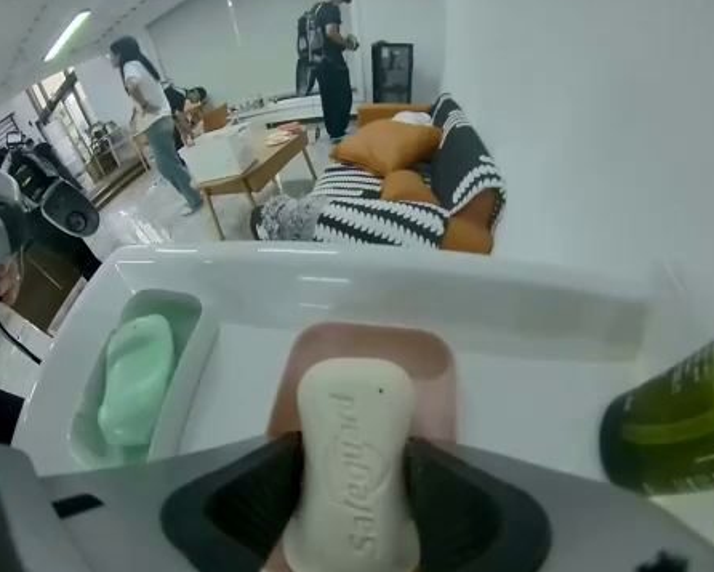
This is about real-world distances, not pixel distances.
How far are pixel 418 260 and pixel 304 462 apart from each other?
11.4cm

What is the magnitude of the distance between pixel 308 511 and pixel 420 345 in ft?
0.296

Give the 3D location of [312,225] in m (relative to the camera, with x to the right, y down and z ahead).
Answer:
(-0.112, -0.157, 0.609)

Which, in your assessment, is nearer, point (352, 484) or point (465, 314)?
point (352, 484)

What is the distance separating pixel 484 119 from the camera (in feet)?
2.233

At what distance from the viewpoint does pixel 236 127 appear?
1.101 meters

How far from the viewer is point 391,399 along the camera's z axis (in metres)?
0.091

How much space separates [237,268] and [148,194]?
3707mm

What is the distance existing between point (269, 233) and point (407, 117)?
1.235 m

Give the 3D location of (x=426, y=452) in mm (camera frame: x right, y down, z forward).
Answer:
(26, 60, 73)

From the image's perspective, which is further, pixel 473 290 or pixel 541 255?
pixel 541 255

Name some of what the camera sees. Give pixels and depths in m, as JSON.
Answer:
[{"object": "pink soap dish", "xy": [439, 364], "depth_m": 0.109}, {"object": "mint dish", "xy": [192, 334], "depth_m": 0.128}, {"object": "white counter", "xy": [548, 370], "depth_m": 0.107}]

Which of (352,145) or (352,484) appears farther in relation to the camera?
(352,145)

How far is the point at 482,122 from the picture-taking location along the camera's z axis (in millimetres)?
695

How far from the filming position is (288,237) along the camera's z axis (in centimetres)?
64.1

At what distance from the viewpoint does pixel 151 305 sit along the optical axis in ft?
0.449

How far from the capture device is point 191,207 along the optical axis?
73.61 inches

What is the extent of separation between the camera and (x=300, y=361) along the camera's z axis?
0.116 metres
